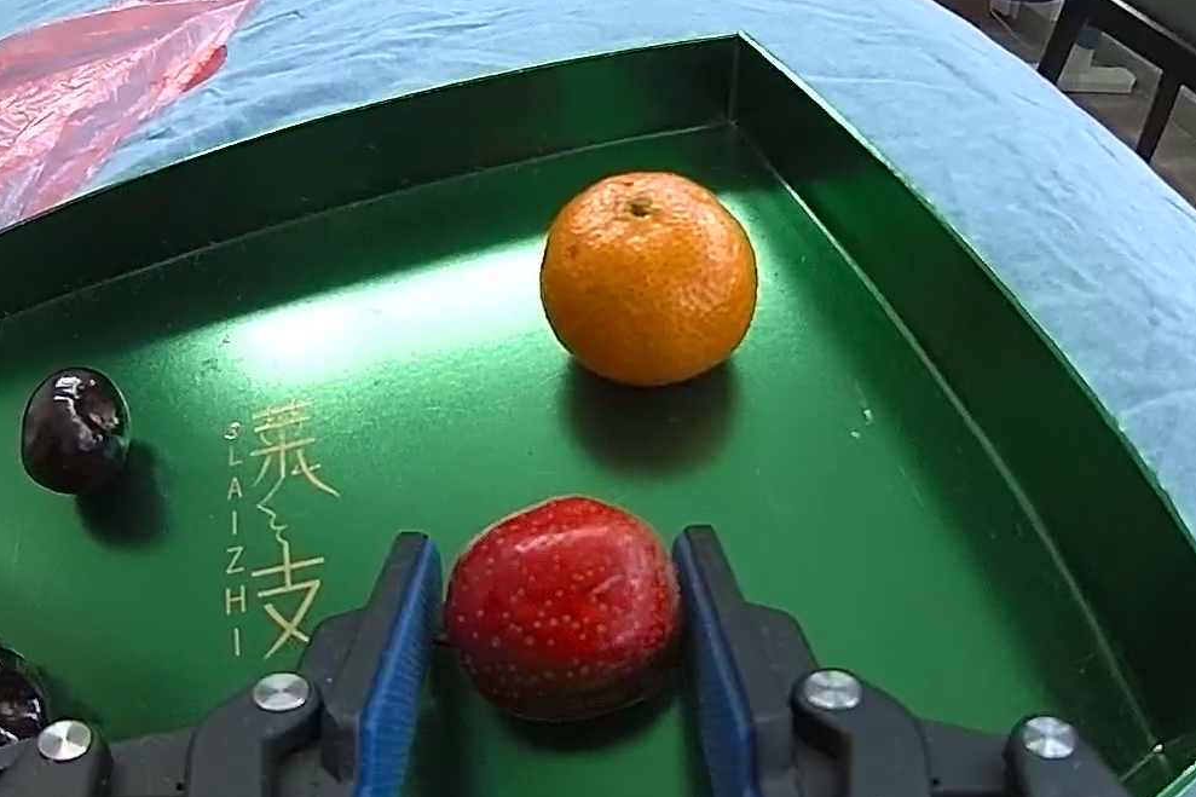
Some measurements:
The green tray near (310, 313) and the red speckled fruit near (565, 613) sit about 12 centimeters from each other.
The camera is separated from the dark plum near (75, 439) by 14 centimeters.
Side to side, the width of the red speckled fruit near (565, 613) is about 3 centimeters.
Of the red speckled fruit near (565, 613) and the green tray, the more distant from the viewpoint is the green tray.
